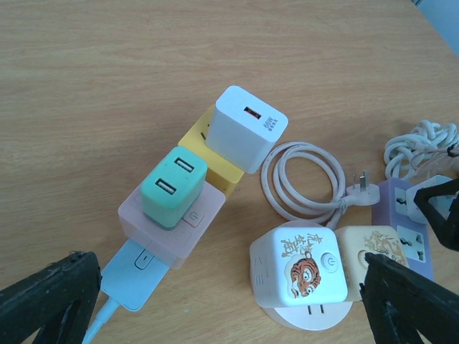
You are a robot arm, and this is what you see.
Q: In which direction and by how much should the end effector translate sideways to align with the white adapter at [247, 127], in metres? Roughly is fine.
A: My estimate is 0.01 metres right.
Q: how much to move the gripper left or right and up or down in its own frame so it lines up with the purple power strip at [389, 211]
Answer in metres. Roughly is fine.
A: Move 0.18 metres right and 0.11 metres down.
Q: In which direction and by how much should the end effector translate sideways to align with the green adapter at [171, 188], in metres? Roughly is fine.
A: My estimate is 0.03 metres left.
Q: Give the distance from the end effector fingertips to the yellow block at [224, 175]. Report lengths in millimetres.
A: 132 millimetres.
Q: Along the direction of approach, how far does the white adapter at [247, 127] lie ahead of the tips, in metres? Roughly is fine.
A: Something like 0.11 metres.
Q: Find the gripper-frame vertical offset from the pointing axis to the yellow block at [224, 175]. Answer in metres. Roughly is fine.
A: Move 0.03 metres down.
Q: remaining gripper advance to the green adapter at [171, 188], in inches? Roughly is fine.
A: Approximately 3 inches.
